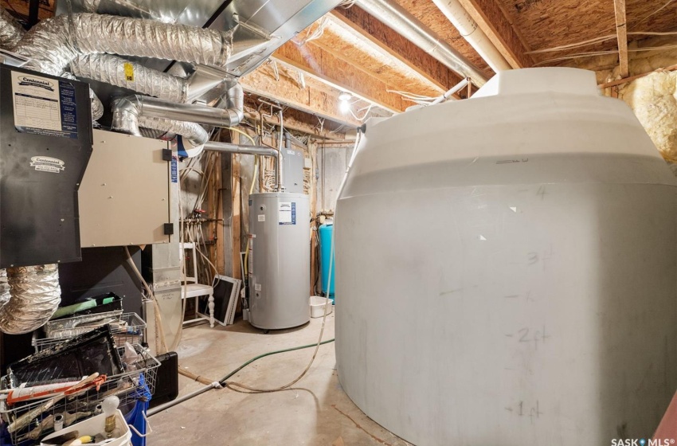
Q1. I'm about to grab the silver metal duct @ column 120, row 41. How wide is it (m)?
A1. approximately 0.17 m

Q2. Is it the silver metal duct @ column 120, row 41 or the wooden floor joist @ column 398, row 45 that's farther from the camera?
A2. the wooden floor joist

Q3. What's the camera depth reading for the wooden stud @ column 235, row 214 (m)?
A3. approximately 3.47 m

